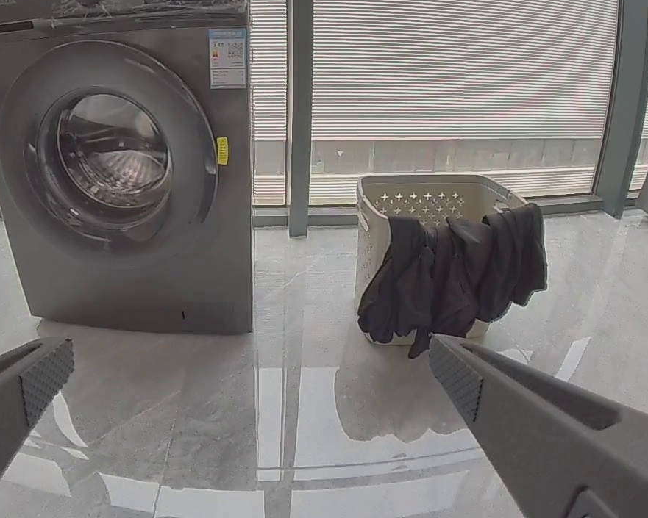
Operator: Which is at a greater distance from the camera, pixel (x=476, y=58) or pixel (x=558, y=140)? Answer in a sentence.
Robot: Checking pixel (x=476, y=58) against pixel (x=558, y=140), the farther from the camera turns out to be pixel (x=558, y=140).
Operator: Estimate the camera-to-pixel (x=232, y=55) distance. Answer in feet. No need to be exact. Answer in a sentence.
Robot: Pixel (x=232, y=55) lies at roughly 2 ft from the camera.
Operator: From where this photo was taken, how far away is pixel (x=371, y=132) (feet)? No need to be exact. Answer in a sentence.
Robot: In camera coordinates, pixel (x=371, y=132) has a depth of 5 ft.
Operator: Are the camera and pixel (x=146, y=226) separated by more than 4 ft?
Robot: Nope.
